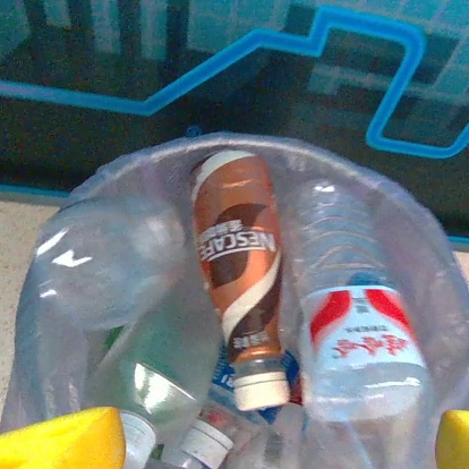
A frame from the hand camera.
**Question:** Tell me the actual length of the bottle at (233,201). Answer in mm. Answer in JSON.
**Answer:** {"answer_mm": 168}

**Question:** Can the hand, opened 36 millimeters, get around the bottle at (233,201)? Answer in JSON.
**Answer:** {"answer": false}

